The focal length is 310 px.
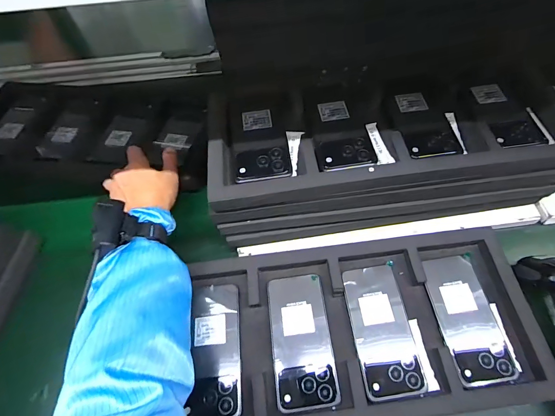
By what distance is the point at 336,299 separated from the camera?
42.4 centimetres

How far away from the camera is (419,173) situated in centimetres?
37.3

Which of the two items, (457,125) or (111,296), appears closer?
(111,296)

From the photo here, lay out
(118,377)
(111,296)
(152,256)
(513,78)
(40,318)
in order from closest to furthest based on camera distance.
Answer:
(118,377) < (111,296) < (152,256) < (513,78) < (40,318)

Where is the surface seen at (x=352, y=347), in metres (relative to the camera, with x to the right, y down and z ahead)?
(0.096, 0.177, 0.393)

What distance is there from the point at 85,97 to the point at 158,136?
0.20 meters

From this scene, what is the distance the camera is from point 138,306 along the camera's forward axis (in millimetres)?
333

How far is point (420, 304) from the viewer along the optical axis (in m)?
0.41

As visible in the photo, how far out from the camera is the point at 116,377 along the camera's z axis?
27.2cm

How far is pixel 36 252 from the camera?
505mm

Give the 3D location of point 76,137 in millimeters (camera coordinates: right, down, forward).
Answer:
(-368, -131, 602)

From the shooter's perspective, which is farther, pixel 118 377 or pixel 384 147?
pixel 384 147

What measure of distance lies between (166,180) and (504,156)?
451 millimetres

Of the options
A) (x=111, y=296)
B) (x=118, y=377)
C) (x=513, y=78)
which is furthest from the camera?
(x=513, y=78)

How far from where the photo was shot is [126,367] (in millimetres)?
289

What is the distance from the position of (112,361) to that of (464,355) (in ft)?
1.27

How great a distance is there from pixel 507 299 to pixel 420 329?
0.394 ft

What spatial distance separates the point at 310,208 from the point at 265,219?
6.1 centimetres

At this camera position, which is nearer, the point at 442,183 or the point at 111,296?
the point at 111,296

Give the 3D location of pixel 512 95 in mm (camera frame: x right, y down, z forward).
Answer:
(327, -157, 417)

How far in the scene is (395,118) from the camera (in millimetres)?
433

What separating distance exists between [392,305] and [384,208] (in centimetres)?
13.1

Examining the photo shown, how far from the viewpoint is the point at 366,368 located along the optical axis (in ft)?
1.24
